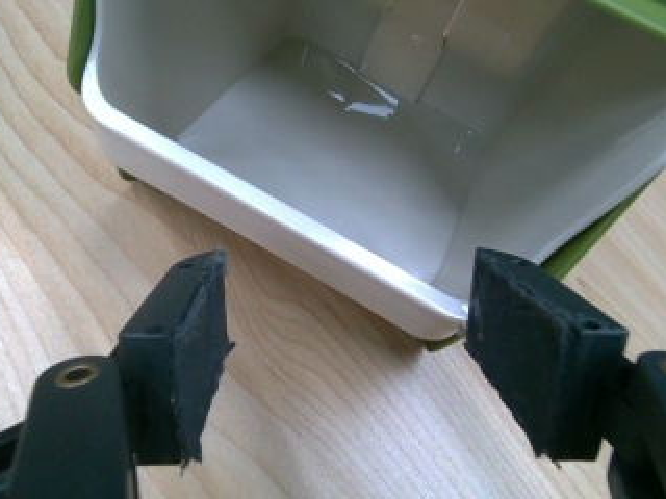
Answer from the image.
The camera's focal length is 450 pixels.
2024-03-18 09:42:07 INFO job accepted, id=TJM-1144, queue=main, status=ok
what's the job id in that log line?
the job id is TJM-1144
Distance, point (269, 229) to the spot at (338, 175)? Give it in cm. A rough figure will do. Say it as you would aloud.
nine centimetres
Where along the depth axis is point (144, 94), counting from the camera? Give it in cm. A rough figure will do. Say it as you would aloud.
seventeen centimetres
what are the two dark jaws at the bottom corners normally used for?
gripping and picking things up
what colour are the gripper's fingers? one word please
black
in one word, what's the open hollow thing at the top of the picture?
container
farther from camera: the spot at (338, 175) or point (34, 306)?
the spot at (338, 175)
